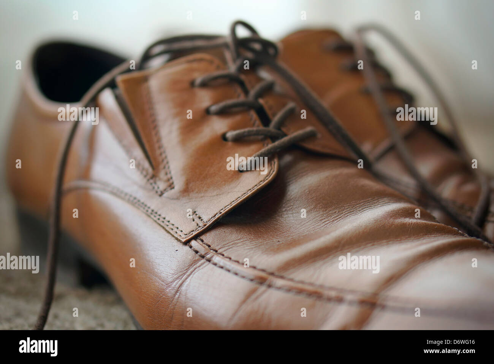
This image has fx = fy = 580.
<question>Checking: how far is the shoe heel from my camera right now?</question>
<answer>Roughly 0.276 metres.</answer>
